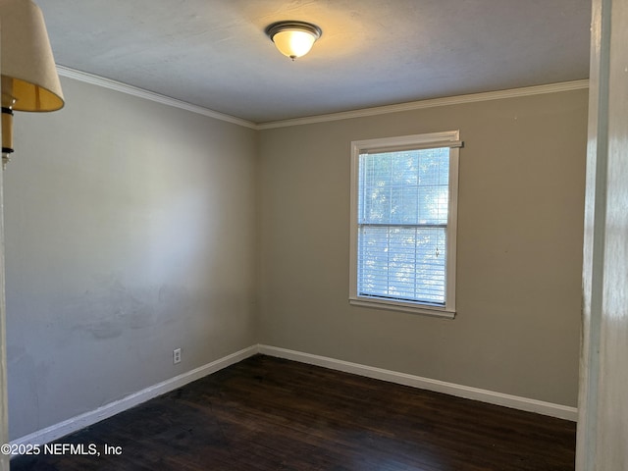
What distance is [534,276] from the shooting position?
10.3 ft

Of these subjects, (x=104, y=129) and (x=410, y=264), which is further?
(x=410, y=264)

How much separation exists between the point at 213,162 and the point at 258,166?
2.15 ft

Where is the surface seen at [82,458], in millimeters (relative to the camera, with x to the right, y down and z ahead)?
(-1447, 1398, 2566)

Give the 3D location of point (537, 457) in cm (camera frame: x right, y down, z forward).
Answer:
(141, 141, 259)

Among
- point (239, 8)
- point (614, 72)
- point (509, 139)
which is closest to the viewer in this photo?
point (614, 72)

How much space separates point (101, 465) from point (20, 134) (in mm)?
2080

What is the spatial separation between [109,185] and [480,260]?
294cm

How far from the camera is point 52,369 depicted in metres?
2.74

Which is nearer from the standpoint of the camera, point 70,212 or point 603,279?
point 603,279

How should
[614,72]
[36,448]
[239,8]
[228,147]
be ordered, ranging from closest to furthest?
[614,72]
[239,8]
[36,448]
[228,147]

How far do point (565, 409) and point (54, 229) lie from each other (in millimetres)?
3866

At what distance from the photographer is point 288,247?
430cm

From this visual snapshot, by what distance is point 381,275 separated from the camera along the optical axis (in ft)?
12.4

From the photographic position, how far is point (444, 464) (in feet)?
8.29

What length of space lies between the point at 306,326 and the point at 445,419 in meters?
1.64

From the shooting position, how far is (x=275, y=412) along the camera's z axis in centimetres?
317

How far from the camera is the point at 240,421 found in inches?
119

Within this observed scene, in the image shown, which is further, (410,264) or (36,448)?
(410,264)

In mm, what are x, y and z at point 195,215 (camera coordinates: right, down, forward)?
(-1083, -184, 3756)

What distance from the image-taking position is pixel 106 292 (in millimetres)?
3057

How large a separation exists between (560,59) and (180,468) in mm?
3405

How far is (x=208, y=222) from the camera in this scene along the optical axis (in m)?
3.90
